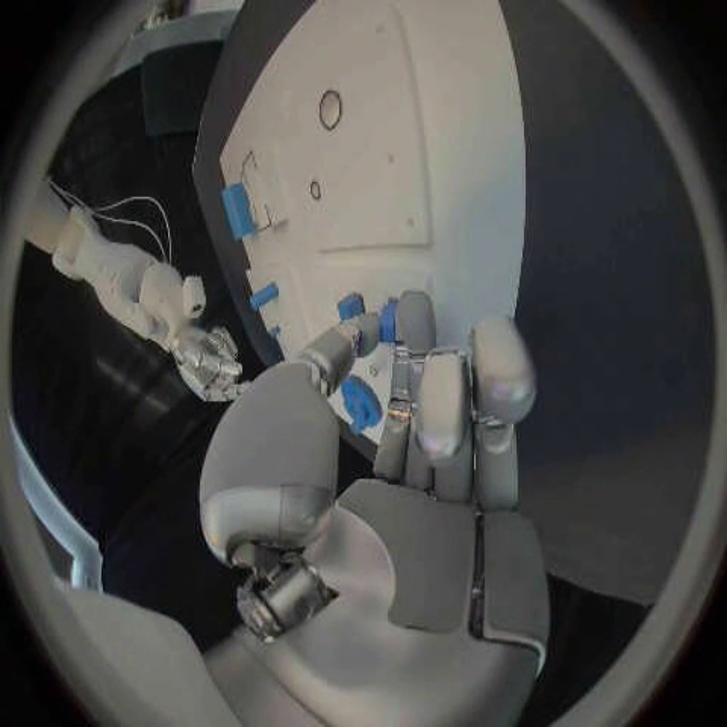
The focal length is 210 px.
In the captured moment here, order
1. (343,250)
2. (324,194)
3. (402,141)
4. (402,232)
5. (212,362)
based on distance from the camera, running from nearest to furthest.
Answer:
(402,141) → (402,232) → (324,194) → (343,250) → (212,362)

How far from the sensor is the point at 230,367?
10.52 inches

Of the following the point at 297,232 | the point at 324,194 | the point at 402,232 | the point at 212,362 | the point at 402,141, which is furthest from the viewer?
the point at 212,362

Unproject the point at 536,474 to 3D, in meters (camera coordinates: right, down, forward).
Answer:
(0.157, 0.079, 0.135)

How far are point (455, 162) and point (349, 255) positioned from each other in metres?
0.10

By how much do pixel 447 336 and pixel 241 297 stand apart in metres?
0.50

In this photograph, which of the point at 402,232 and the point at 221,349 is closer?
the point at 402,232

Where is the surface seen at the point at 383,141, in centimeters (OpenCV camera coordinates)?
(1.1, -10.4, 9.1)

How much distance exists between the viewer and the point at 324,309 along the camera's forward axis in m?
0.22

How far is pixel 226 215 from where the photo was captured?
307 mm

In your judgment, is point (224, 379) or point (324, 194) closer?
point (324, 194)

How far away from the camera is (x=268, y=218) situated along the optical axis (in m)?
0.17

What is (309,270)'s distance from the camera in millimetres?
202

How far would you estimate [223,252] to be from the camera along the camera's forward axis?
0.41m

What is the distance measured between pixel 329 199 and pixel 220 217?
38.1 centimetres

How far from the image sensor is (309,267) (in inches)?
7.86

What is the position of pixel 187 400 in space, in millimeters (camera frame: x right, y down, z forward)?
(-1207, 190, 1084)

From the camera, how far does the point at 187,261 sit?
0.51 meters

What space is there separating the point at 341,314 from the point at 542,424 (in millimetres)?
171

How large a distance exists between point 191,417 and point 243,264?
1201 millimetres

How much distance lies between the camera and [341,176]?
0.389 ft

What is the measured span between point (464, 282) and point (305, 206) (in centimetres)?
14.1
